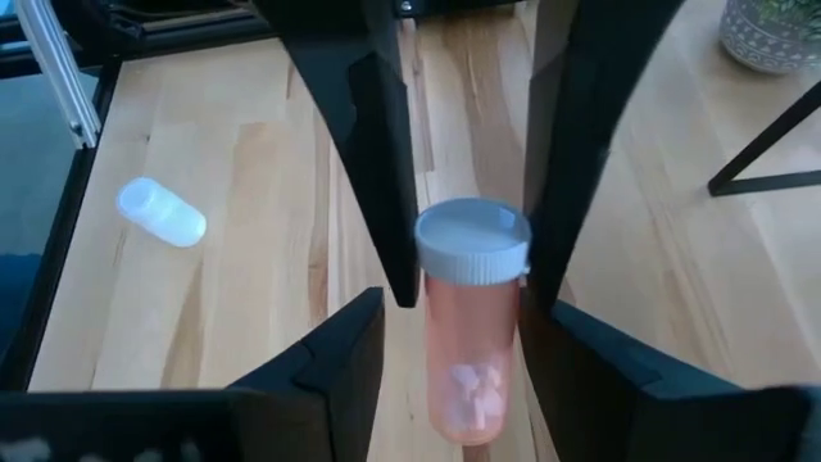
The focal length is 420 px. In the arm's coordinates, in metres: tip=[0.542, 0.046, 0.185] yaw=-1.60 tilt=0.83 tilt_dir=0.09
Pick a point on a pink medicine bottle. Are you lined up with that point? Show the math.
Pink medicine bottle: at (471, 347)
Spot straight below the gripper: (458, 301)
Offset right in the image ≈ 0.002 m
Offset up in the image ≈ -0.014 m
Image right, in the arm's axes = (cos(yaw), sin(yaw)) = (cos(-1.60), sin(-1.60)) = (-0.029, -1.000)
Image up, in the arm's axes = (-sin(yaw), cos(yaw)) = (1.000, -0.029)
Move = offset right × image right + offset up × image up = 0.002 × (-0.029, -1.000) + (-0.014) × (1.000, -0.029) = (-0.014, -0.002) m
Target = tip + move = (0.542, 0.046) + (-0.014, -0.002) = (0.528, 0.044) m
Length of the move = √((-0.014)² + (-0.002)²) = 0.014 m
Lined up (within 0.02 m)? 0.014 < 0.02, so yes
